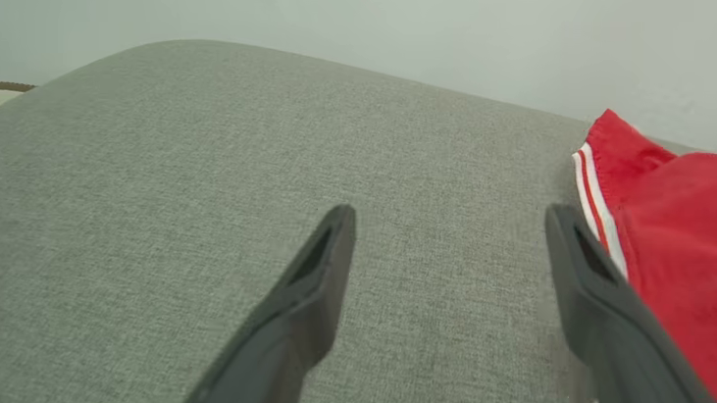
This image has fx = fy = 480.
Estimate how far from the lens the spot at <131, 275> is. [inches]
Looks like 8.5 in.

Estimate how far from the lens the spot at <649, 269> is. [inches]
Looks like 7.7 in.

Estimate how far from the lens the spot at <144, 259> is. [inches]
Looks like 8.8 in.

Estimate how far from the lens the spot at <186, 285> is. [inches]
Looks like 8.4 in.

